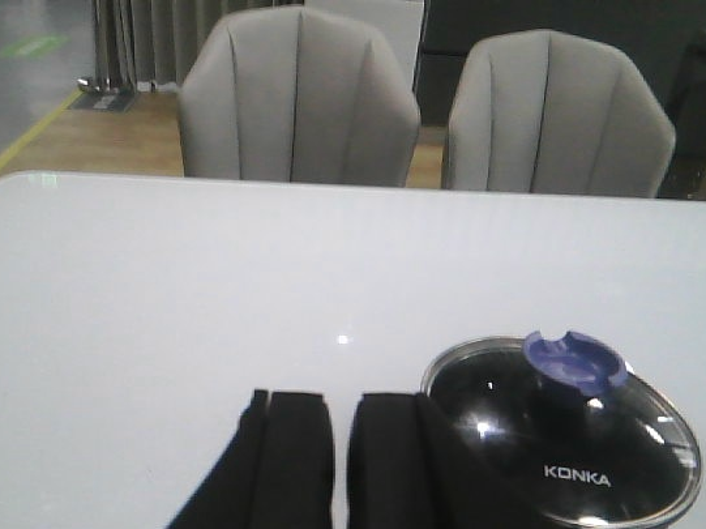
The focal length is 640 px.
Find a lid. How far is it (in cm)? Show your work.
Location: (573, 430)
Endpoints: (478, 340), (672, 518)
Size in pixels = sqrt((672 - 478)^2 + (518 - 340)^2) = 263 px
True size: about 16.5 cm
Depth = focal length * true size / size in pixels = 640 * 16.5 / 263 = 40.2 cm
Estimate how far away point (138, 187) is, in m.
0.860
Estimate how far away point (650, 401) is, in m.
0.420
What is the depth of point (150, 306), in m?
0.628
